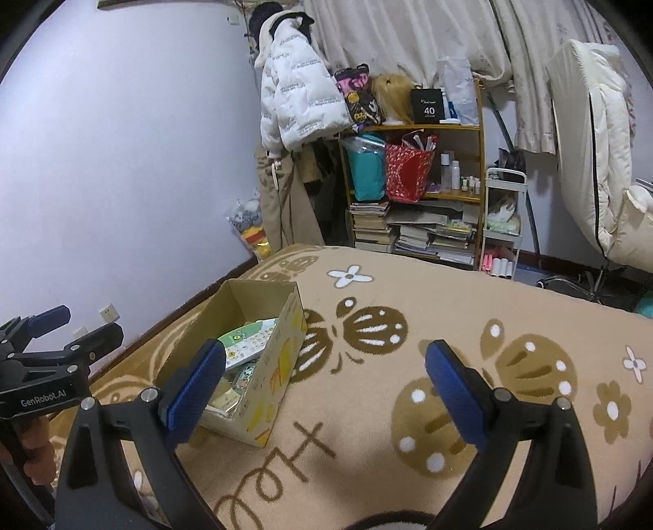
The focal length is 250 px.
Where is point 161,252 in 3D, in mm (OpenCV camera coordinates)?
(-823, -96, 1073)

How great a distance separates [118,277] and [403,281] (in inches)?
47.96

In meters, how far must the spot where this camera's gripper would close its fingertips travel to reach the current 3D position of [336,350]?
0.30

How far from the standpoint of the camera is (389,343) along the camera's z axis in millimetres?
398

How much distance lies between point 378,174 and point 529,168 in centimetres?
81.3

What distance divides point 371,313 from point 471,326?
190 millimetres

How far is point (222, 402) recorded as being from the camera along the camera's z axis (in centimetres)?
32.7

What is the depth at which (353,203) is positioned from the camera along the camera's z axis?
1237 mm

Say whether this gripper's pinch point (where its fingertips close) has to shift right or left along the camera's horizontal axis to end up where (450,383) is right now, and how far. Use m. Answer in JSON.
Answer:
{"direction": "right", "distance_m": 0.048}

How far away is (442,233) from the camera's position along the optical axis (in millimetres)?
1112

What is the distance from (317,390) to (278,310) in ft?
0.54

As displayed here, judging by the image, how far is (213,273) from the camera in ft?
4.45

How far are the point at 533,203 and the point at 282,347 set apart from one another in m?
1.37

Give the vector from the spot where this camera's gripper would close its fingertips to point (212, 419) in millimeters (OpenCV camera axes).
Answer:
(-132, 138, 108)

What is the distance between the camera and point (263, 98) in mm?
888

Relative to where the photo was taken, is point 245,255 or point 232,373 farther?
point 245,255

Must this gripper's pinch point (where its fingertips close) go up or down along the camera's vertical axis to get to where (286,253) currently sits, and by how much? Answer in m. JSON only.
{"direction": "up", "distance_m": 0.091}

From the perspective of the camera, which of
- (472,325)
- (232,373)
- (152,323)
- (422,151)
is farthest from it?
(152,323)

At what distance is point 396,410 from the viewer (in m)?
0.29

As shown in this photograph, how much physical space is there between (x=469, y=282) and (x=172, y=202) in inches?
50.38

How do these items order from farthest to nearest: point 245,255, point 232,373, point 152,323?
point 245,255 > point 152,323 > point 232,373

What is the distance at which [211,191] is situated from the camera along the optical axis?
1220 millimetres

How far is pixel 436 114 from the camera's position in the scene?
0.83m

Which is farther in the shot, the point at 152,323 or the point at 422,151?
the point at 152,323

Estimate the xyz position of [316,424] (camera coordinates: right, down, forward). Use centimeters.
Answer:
(-1.2, 20.8, 29.8)

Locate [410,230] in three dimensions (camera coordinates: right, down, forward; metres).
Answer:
(0.423, -0.201, 1.189)
